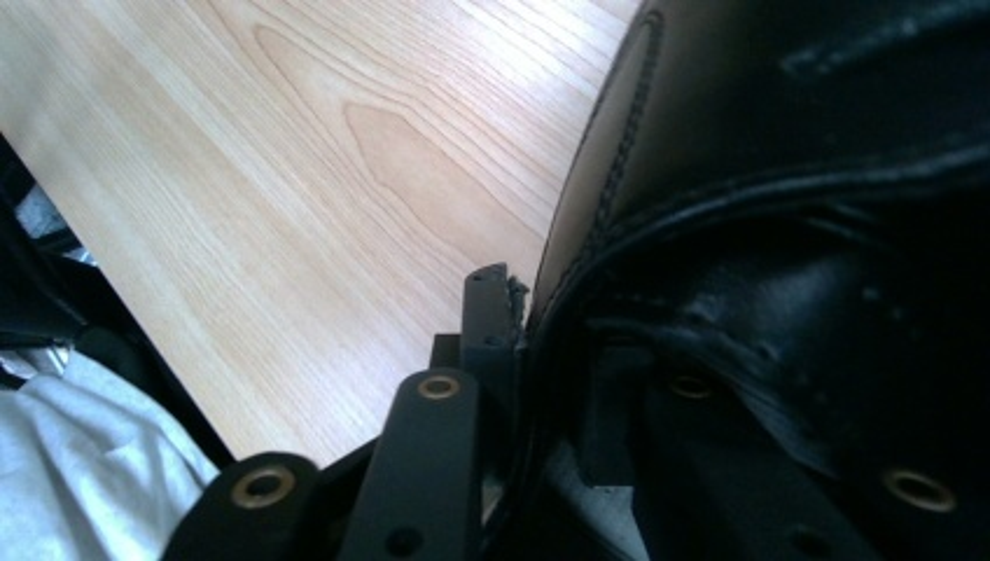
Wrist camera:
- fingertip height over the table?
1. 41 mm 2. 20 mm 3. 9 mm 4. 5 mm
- 1
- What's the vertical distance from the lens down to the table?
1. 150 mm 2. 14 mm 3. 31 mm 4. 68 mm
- 1
